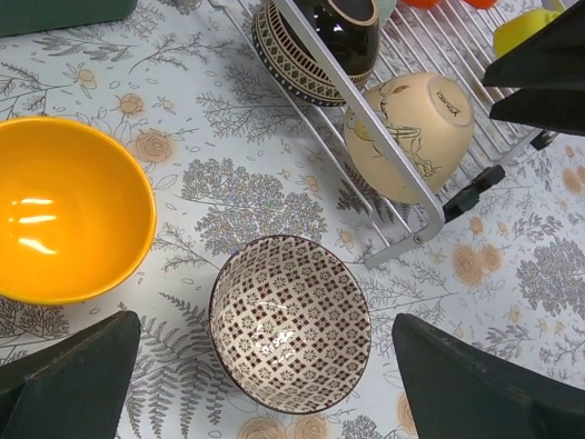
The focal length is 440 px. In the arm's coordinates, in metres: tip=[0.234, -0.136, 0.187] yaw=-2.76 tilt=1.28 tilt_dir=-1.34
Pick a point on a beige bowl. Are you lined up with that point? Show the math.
Beige bowl: at (289, 316)
Going straight down, the gripper lands at: (154, 378)
Error right in the picture ≈ 0.094 m
Error up in the picture ≈ 0.051 m
Picture right, in the arm's axes = (cos(yaw), sin(yaw)) = (cos(-2.76), sin(-2.76)) = (-0.928, -0.372)
Picture up, in the arm's axes = (-sin(yaw), cos(yaw)) = (0.372, -0.928)
Move = error right · picture right + error up · picture up = 0.094 · (-0.928, -0.372) + 0.051 · (0.372, -0.928) = (-0.068, -0.082) m
Target = tip + move = (0.234, -0.136) + (-0.068, -0.082) = (0.166, -0.218) m
Length of the move = √((-0.068)² + (-0.082)²) = 0.107 m
Lined up (within 0.02 m)? 0.107 ≥ 0.02, so no
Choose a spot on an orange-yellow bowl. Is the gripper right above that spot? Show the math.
Orange-yellow bowl: at (45, 211)
Going straight down, the gripper lands at: (154, 378)
Error right in the picture ≈ -0.083 m
Error up in the picture ≈ 0.095 m
Picture right, in the arm's axes = (cos(yaw), sin(yaw)) = (cos(-2.76), sin(-2.76)) = (-0.928, -0.372)
Picture up, in the arm's axes = (-sin(yaw), cos(yaw)) = (0.372, -0.928)
Move = error right · picture right + error up · picture up = -0.083 · (-0.928, -0.372) + 0.095 · (0.372, -0.928) = (0.112, -0.057) m
Target = tip + move = (0.234, -0.136) + (0.112, -0.057) = (0.346, -0.193) m
Length of the move = √(0.112² + (-0.057)²) = 0.126 m
Lined up (within 0.02 m)? 0.126 ≥ 0.02, so no
